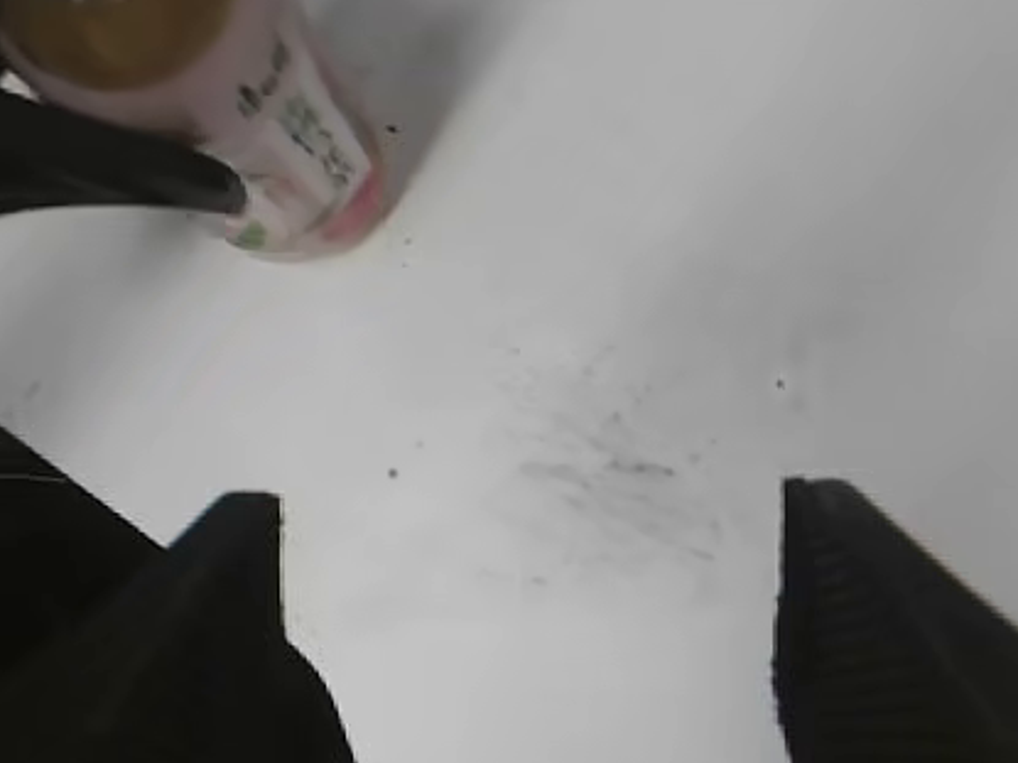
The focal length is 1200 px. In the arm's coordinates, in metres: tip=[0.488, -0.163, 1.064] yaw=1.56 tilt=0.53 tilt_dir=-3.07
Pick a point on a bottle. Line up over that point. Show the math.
Bottle: at (175, 28)
Where the gripper would land: (557, 488)
Gap right in the picture ~ -0.074 m
Gap up in the picture ~ 0.097 m
Picture right, in the arm's axes = (cos(yaw), sin(yaw)) = (cos(1.56), sin(1.56)) = (0.011, 1.000)
Picture up, in the arm's axes = (-sin(yaw), cos(yaw)) = (-1.000, 0.011)
Move = gap right * picture right + gap up * picture up = -0.074 * (0.011, 1.000) + 0.097 * (-1.000, 0.011) = (-0.098, -0.073) m
Target = tip + move = (0.488, -0.163) + (-0.098, -0.073) = (0.390, -0.236) m
Distance to move = sqrt((-0.098)**2 + (-0.073)**2) = 0.122 m
Lined up before moving (within 0.02 m)? 0.122 >= 0.02, so no
